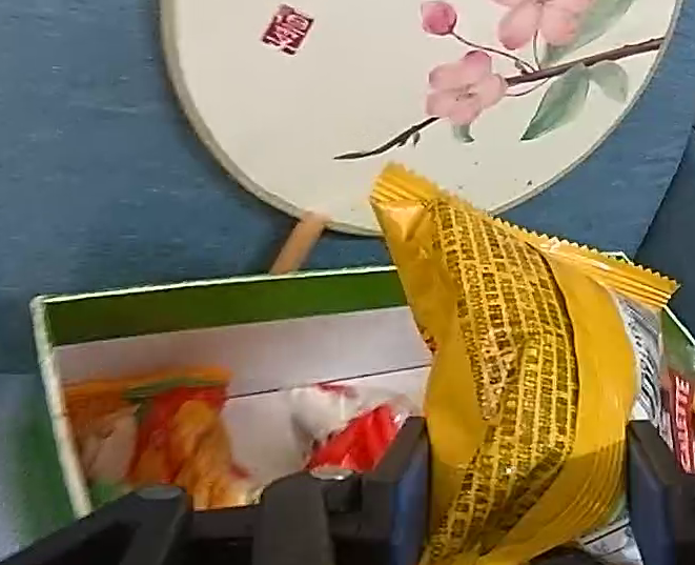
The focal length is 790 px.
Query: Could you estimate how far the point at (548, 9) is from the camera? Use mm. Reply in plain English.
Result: The range from the camera to the point at (548, 9) is 275 mm.
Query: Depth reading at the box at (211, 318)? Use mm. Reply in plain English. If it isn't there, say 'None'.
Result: In this image, the depth of the box at (211, 318) is roughly 273 mm.
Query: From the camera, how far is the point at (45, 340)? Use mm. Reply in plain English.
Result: Relative to the camera, the point at (45, 340) sits at a depth of 220 mm.
